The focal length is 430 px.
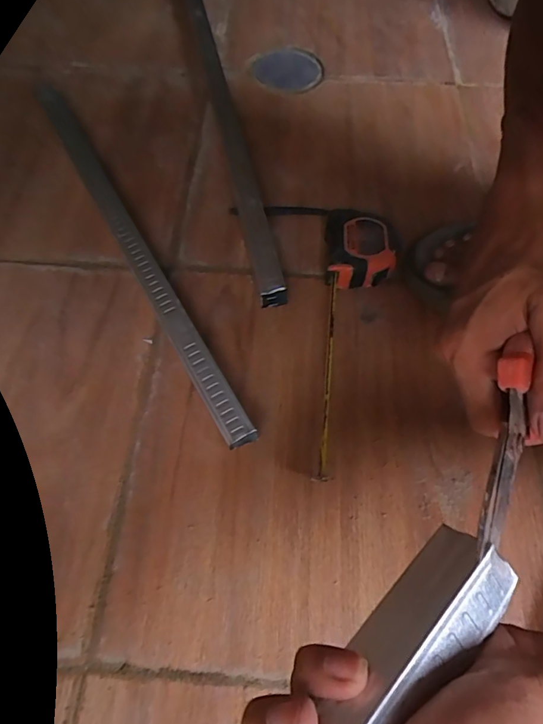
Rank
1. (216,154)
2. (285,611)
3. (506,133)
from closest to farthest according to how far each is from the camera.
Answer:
(506,133), (285,611), (216,154)

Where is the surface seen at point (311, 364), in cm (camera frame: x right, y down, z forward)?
(4.2, 0.3, 45.3)

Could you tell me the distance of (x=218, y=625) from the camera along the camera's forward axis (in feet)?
1.158

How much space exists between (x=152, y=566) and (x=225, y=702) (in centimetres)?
11.6

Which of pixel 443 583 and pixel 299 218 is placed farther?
pixel 299 218

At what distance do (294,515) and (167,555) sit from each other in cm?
11.6

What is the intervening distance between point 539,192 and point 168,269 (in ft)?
1.276

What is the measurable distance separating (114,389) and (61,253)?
0.654ft

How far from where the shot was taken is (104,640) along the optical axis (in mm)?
347

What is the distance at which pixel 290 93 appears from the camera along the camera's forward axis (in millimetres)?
676

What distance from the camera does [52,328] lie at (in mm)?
475

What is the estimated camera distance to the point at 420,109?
0.649 metres

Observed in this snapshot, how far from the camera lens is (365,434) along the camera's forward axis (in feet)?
1.394

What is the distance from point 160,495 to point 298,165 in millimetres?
472

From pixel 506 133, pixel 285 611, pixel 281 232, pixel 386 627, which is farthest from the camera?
pixel 281 232

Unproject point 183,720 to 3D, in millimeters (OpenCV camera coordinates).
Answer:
(-67, 272, 326)

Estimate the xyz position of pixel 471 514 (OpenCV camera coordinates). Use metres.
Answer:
(0.185, 0.141, 0.397)

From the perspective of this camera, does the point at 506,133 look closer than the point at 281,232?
Yes

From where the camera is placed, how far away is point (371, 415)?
433 mm

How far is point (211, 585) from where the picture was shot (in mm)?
366

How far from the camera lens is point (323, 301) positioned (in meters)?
0.491

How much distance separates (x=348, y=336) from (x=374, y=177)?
257mm

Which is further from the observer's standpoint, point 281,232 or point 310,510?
point 281,232
